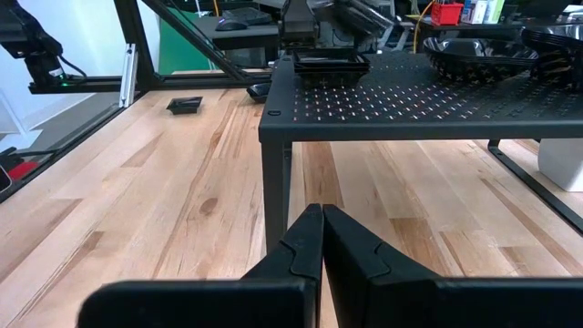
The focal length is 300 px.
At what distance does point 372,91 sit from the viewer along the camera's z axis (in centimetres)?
23.7

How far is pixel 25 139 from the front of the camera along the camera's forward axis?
1.688 feet

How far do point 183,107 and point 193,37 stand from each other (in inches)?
7.70

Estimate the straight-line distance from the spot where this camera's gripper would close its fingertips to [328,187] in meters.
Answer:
0.250

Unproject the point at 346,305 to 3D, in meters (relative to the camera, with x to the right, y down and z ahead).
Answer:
(0.013, 0.035, 0.073)

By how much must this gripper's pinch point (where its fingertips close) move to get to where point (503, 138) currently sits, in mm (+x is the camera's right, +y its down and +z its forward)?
(124, -36, 80)

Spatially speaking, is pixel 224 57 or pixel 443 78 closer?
pixel 443 78

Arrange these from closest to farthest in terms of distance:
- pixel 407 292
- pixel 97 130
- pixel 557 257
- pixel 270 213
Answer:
pixel 407 292 → pixel 270 213 → pixel 557 257 → pixel 97 130

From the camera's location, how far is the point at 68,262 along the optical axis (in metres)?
0.266

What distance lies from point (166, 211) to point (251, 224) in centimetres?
10.0

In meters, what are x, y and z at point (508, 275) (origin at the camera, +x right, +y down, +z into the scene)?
(0.180, 0.093, 0.247)

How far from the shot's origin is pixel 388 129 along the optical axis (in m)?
0.187

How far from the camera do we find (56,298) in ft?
0.770

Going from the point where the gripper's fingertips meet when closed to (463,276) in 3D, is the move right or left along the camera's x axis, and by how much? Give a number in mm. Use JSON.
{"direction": "right", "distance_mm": 131}

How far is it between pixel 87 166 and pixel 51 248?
0.157 metres

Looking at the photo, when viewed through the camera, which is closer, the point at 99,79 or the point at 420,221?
the point at 420,221

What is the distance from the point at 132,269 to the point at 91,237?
0.071 meters

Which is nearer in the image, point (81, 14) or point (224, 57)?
point (224, 57)

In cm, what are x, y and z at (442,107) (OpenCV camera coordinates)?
(10.3, -4.0, 20.6)

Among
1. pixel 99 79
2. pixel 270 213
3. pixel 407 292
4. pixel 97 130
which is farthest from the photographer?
pixel 99 79

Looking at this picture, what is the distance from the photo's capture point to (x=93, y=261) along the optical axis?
0.873 ft

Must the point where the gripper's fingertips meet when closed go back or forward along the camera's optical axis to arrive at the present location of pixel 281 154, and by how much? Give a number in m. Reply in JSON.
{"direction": "forward", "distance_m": 0.085}

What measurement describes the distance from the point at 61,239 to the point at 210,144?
0.222 meters

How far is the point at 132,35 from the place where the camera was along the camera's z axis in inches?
24.34

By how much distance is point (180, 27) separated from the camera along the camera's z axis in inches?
25.10

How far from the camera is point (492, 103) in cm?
21.5

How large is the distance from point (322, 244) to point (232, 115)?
50.7 centimetres
